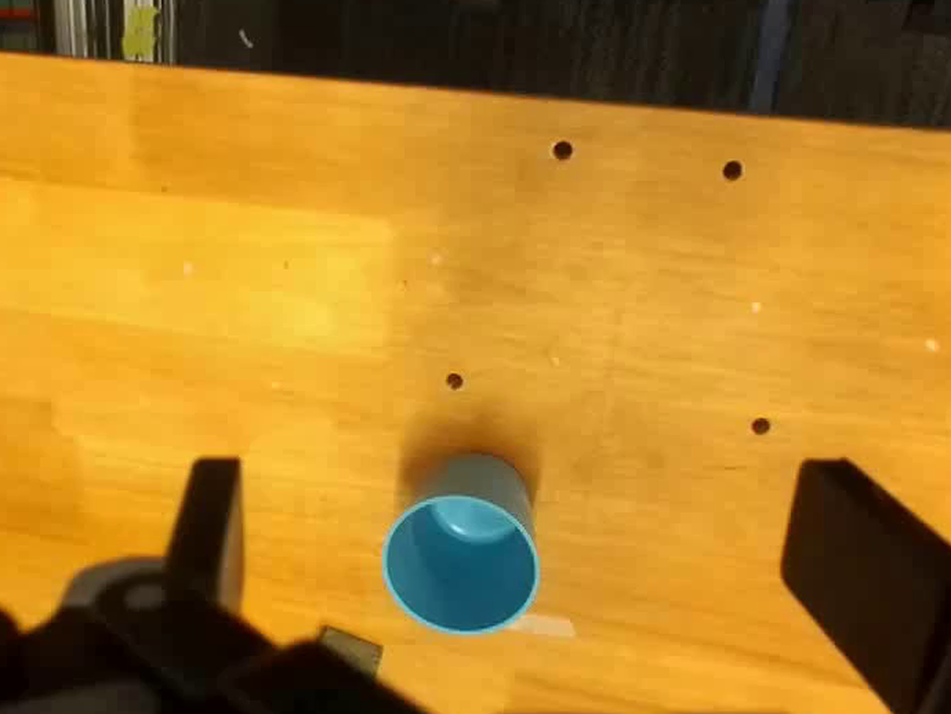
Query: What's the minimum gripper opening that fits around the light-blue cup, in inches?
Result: 3.2 in.
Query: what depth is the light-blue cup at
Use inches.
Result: 22.9 in.
